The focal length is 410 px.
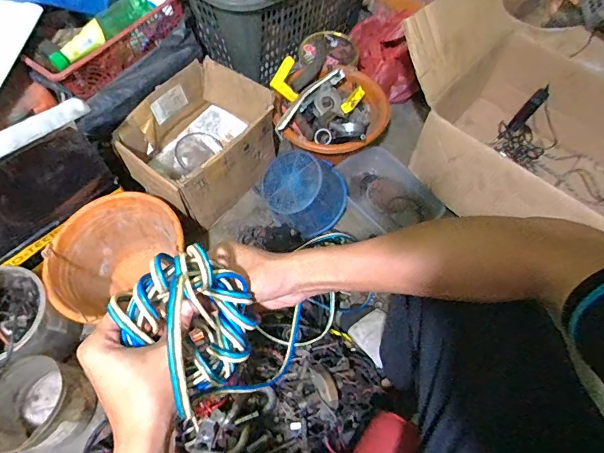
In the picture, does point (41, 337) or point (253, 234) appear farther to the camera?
point (253, 234)

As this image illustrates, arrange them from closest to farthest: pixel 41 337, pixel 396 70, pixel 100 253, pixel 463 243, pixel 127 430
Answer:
pixel 127 430 → pixel 463 243 → pixel 41 337 → pixel 100 253 → pixel 396 70

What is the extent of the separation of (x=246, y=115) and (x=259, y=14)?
216 mm

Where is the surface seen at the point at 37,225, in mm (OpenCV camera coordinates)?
(-490, -2, 761)

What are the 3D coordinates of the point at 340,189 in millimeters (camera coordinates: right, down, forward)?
(87, -82, 920)

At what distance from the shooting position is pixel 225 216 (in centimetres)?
101.7

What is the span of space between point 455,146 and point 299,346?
501 millimetres

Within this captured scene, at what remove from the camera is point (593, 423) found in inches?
13.83

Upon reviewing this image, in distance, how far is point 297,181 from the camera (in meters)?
0.85

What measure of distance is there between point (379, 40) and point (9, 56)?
83.5cm

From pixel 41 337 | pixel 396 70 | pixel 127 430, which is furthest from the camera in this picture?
pixel 396 70

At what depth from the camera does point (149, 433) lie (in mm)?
304

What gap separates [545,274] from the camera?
1.067 feet

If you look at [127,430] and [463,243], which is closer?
[127,430]

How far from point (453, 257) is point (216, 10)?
765mm

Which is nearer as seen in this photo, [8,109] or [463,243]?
[463,243]

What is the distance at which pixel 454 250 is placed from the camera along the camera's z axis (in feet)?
1.18

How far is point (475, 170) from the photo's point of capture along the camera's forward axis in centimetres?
82.5

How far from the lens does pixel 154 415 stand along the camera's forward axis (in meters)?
0.31

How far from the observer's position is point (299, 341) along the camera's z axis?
0.74 metres

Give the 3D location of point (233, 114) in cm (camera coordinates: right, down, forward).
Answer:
(-16.4, -27.0, 98.5)

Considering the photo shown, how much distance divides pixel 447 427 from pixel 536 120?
2.898 feet

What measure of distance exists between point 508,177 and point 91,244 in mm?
840
